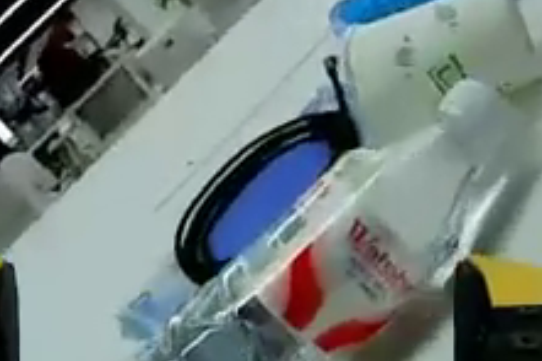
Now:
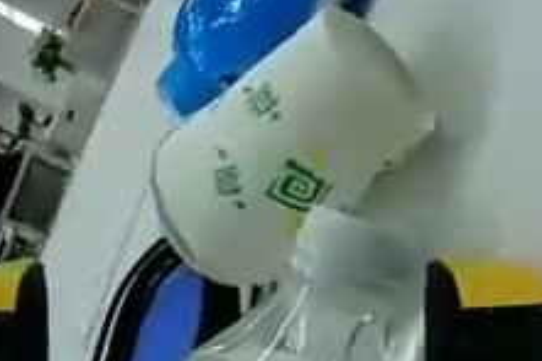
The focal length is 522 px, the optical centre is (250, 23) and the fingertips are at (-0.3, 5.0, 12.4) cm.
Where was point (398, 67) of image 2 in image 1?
[527, 37]
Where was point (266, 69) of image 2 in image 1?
out of view
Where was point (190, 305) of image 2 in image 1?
[310, 165]
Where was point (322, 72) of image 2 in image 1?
[488, 10]
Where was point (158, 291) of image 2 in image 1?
[269, 164]
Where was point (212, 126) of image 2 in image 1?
[401, 23]
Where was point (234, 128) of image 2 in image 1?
[420, 26]
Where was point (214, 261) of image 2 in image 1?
[373, 111]
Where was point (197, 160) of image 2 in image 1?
[384, 42]
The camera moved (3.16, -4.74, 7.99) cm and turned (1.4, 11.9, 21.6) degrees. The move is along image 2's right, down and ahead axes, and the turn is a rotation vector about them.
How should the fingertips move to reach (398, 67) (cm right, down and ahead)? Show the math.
Match in image 1: (527, 37)
Lens distortion: too large to triangulate
Estimated depth ≈ 18.1 cm
Right of the camera ≈ 5.3 cm
Down from the camera ≈ 1.6 cm
Offset = (right, down, depth) - fingertips = (5.3, 1.6, 18.1) - (-0.3, 5.0, 12.4) = (5.6, -3.4, 5.7) cm
Between the fingers? no
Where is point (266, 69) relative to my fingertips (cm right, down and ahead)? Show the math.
Match in image 1: out of view, so can't triangulate
Estimated depth ≈ 17.6 cm
Right of the camera = (x - centre x) · depth / focal length = (266 - 250) · 17.6 / 522 = 0.5 cm
Down from the camera = (y - centre y) · depth / focal length = (69 - 23) · 17.6 / 522 = 1.6 cm
Offset = (right, down, depth) - fingertips = (0.5, 1.6, 17.6) - (-0.3, 5.0, 12.4) = (0.8, -3.4, 5.2) cm
Between the fingers? no
